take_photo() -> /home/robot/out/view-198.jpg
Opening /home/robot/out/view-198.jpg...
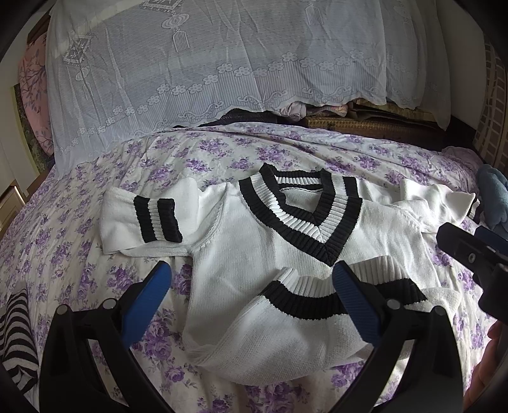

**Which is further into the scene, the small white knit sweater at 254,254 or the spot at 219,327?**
the small white knit sweater at 254,254

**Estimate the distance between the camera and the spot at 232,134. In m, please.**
0.532 metres

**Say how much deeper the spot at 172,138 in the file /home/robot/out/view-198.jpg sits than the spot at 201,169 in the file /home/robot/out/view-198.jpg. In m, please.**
0.117 metres

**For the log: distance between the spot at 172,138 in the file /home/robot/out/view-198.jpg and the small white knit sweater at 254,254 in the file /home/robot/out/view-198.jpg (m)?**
0.465 metres

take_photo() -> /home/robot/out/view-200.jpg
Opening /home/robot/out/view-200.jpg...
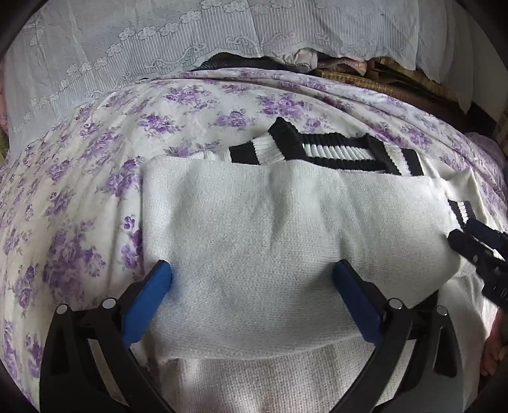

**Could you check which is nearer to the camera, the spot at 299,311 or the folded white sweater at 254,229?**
the spot at 299,311

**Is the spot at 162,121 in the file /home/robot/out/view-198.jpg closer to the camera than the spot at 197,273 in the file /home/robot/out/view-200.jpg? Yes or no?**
no

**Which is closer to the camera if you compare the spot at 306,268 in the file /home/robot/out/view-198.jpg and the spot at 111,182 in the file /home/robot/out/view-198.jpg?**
the spot at 306,268 in the file /home/robot/out/view-198.jpg

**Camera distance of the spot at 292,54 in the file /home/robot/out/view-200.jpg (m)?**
0.373 metres

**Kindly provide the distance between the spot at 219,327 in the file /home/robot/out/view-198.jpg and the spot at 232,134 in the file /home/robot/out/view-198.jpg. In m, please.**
0.492 metres

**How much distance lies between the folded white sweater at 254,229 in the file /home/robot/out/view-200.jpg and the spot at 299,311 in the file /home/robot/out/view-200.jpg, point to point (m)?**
0.055 metres

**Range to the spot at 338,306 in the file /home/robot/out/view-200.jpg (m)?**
0.090 metres

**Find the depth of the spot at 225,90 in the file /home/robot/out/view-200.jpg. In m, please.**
0.277 metres

